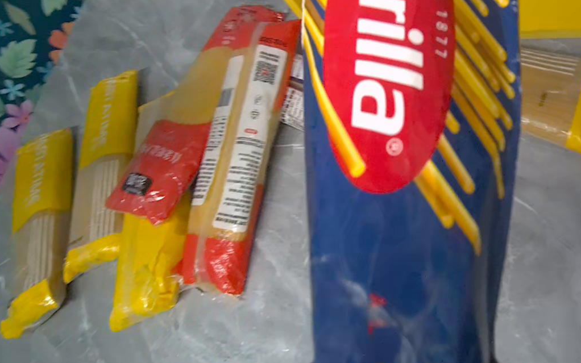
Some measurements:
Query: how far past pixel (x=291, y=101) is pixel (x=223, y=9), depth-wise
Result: It's 0.175 m farther away.
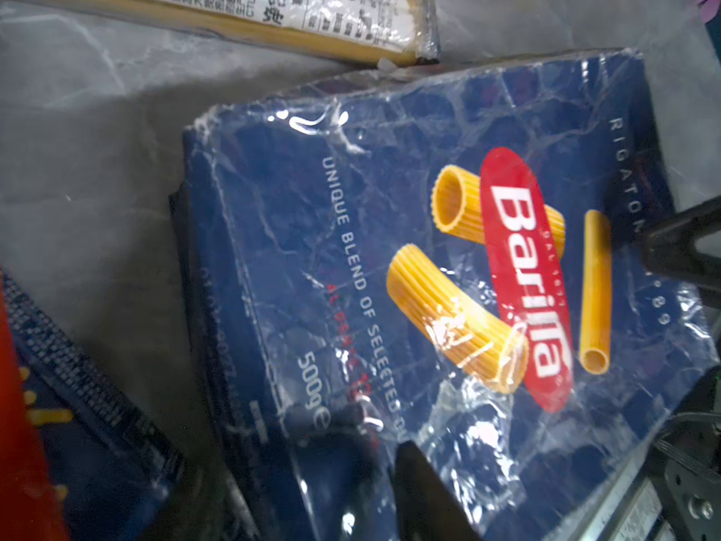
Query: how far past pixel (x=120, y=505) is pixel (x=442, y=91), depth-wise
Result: It's 0.025 m farther away.
